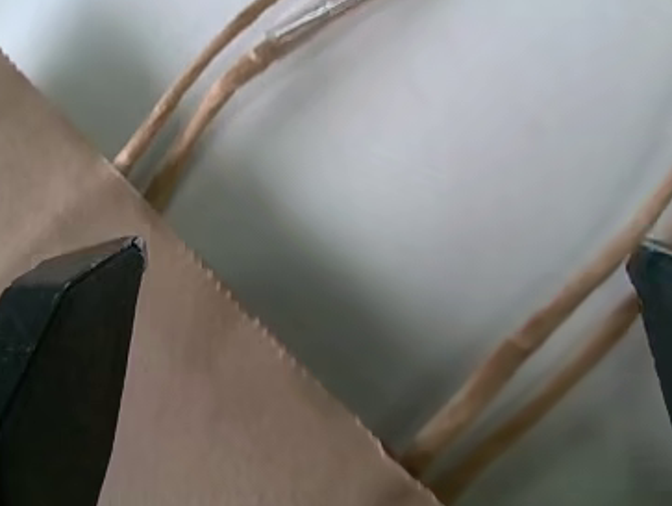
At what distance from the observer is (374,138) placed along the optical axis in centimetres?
12.5

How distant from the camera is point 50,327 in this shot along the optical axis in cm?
7.2

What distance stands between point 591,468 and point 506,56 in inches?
2.56

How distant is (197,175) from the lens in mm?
135

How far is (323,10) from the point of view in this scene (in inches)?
5.22

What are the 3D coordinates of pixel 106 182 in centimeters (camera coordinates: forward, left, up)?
(13.2, 4.2, 1.3)

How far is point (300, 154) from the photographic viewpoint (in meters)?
0.13

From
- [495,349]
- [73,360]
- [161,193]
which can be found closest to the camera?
[73,360]

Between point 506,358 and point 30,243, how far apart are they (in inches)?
3.27

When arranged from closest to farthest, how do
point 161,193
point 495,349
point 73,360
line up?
point 73,360 → point 495,349 → point 161,193

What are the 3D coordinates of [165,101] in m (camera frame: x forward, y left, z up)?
(0.137, 0.032, 0.028)

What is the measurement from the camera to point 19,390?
0.216 feet

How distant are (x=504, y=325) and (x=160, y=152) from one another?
73 millimetres

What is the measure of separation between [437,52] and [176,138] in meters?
0.05

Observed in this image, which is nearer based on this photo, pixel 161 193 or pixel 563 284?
pixel 563 284

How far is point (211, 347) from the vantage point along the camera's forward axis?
11.6cm

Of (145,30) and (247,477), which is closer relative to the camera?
(247,477)

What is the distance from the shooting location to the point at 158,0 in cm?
14.9

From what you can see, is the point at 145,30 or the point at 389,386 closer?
the point at 389,386

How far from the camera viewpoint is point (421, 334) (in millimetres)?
112

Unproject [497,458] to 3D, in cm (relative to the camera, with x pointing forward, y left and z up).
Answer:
(10.3, -2.2, -2.9)

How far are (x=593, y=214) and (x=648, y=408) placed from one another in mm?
28

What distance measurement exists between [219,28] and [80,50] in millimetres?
33
